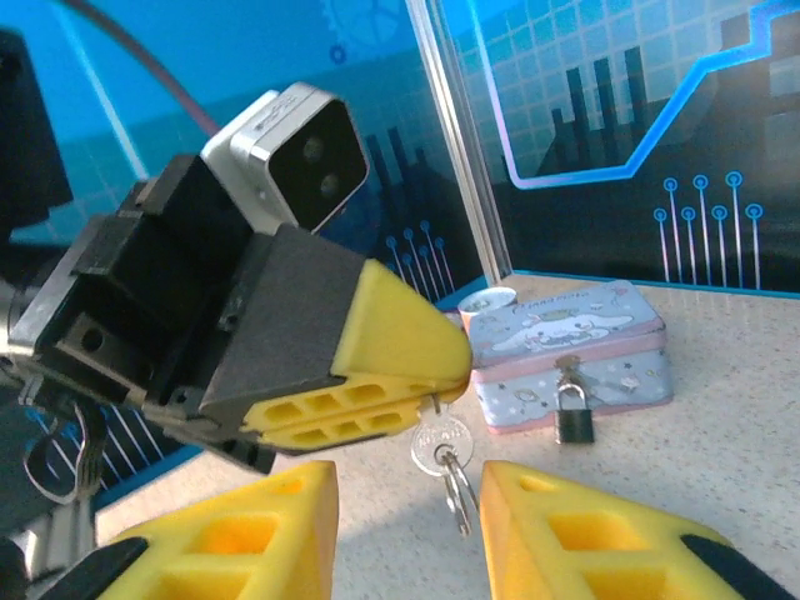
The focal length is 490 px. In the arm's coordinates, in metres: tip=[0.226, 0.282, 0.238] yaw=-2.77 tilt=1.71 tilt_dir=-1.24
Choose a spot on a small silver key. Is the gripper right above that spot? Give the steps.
Small silver key: at (440, 443)
Where the gripper would land: below the picture
Error right in the picture ≈ 0.003 m
Error up in the picture ≈ 0.036 m
Picture right, in the arm's axes = (cos(yaw), sin(yaw)) = (cos(-2.77), sin(-2.77)) = (-0.932, -0.363)
Picture up, in the arm's axes = (-sin(yaw), cos(yaw)) = (0.363, -0.932)
Move = error right × picture right + error up × picture up = 0.003 × (-0.932, -0.363) + 0.036 × (0.363, -0.932) = (0.010, -0.035) m
New position = tip + move = (0.226, 0.282) + (0.010, -0.035) = (0.236, 0.247) m
Length of the move = √(0.010² + (-0.035)²) = 0.036 m
Lined up (within 0.02 m)? 0.036 ≥ 0.02, so no
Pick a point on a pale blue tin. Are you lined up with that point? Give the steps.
Pale blue tin: at (600, 328)
Where the gripper would land: below the picture
Error right in the picture ≈ 0.140 m
Error up in the picture ≈ 0.338 m
Picture right, in the arm's axes = (cos(yaw), sin(yaw)) = (cos(-2.77), sin(-2.77)) = (-0.932, -0.363)
Picture up, in the arm's axes = (-sin(yaw), cos(yaw)) = (0.363, -0.932)
Move = error right × picture right + error up × picture up = 0.140 × (-0.932, -0.363) + 0.338 × (0.363, -0.932) = (-0.008, -0.366) m
New position = tip + move = (0.226, 0.282) + (-0.008, -0.366) = (0.218, -0.084) m
Length of the move = √((-0.008)² + (-0.366)²) = 0.366 m
Lined up (within 0.02 m)? 0.366 ≥ 0.02, so no
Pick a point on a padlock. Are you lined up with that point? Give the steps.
Padlock: at (574, 421)
Where the gripper would land: below the picture
Error right in the picture ≈ 0.089 m
Error up in the picture ≈ 0.293 m
Picture right, in the arm's axes = (cos(yaw), sin(yaw)) = (cos(-2.77), sin(-2.77)) = (-0.932, -0.363)
Picture up, in the arm's axes = (-sin(yaw), cos(yaw)) = (0.363, -0.932)
Move = error right × picture right + error up × picture up = 0.089 × (-0.932, -0.363) + 0.293 × (0.363, -0.932) = (0.023, -0.305) m
New position = tip + move = (0.226, 0.282) + (0.023, -0.305) = (0.249, -0.023) m
Length of the move = √(0.023² + (-0.305)²) = 0.306 m
Lined up (within 0.02 m)? 0.306 ≥ 0.02, so no
